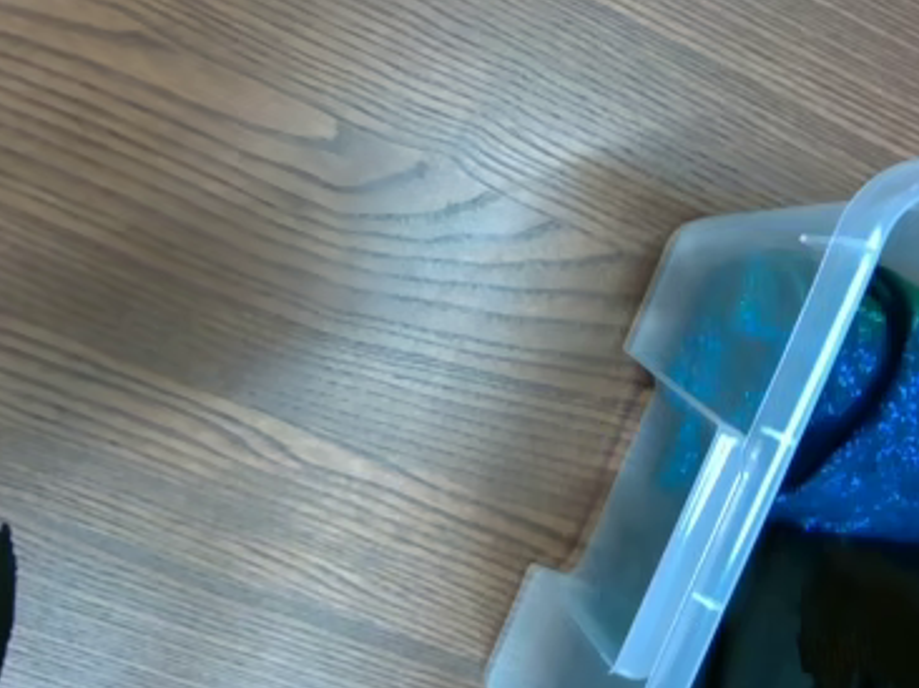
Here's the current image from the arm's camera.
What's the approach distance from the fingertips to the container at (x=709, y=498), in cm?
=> 11.2
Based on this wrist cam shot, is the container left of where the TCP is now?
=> nope
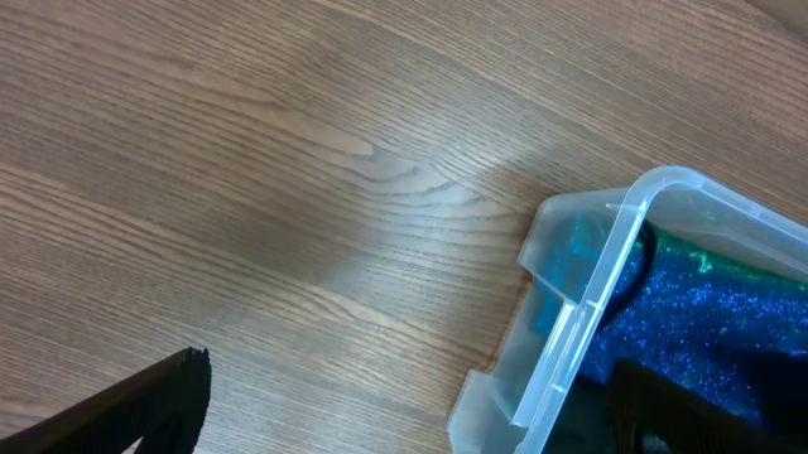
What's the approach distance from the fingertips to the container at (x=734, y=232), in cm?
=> 16.8
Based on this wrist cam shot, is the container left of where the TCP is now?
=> nope
